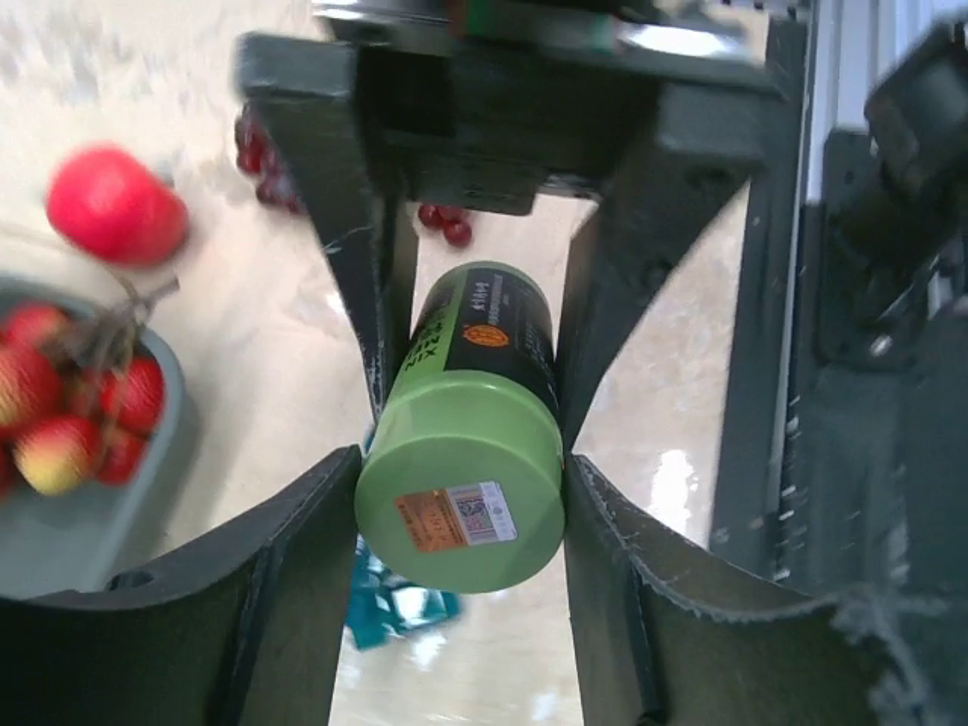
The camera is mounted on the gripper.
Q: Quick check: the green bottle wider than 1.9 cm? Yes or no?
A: yes
